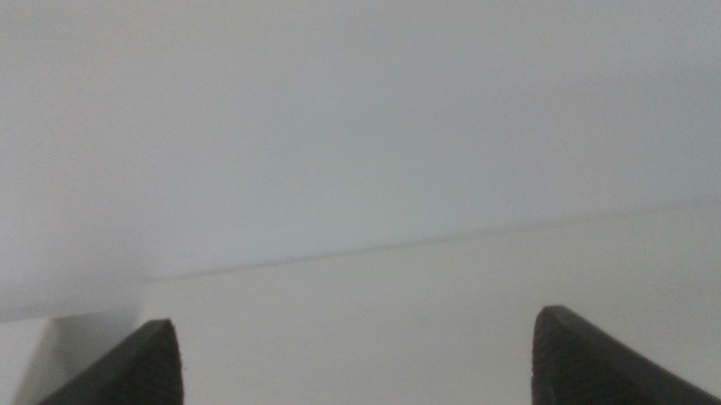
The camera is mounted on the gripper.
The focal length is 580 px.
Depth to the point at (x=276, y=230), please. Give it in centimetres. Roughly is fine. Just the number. 64
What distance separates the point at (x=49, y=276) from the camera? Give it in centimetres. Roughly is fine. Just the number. 65
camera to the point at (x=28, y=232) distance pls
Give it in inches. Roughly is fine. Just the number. 24
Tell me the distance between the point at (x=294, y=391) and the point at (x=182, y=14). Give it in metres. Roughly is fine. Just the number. 0.35
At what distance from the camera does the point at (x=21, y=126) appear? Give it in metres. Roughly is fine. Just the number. 0.56
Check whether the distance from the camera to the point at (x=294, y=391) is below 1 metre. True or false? True
